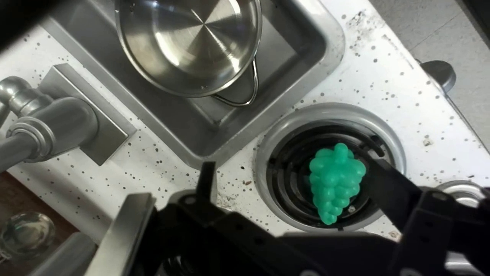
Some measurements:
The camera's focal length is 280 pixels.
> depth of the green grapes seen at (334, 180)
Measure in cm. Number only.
20.6
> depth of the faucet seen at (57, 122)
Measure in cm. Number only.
22.1
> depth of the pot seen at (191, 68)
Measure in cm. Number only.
28.1
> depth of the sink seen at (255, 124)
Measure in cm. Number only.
25.4
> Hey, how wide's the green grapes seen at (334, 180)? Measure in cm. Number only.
4.0
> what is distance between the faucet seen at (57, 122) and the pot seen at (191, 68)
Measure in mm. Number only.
125
